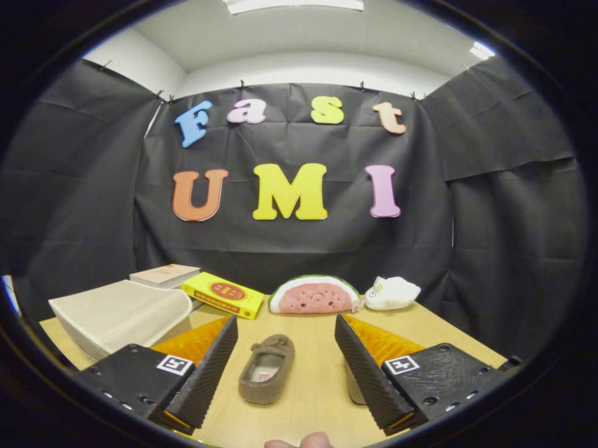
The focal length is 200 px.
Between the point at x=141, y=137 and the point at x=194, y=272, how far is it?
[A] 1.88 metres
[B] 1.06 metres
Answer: [B]
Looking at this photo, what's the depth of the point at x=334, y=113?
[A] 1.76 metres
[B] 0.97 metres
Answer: [B]
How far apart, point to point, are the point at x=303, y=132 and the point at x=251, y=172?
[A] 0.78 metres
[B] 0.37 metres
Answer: [B]
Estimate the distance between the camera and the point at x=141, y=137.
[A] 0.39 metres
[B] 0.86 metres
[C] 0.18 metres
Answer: [B]
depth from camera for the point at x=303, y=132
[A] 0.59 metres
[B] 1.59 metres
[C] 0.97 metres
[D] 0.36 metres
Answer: [C]
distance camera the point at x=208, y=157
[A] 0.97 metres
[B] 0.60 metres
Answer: [A]
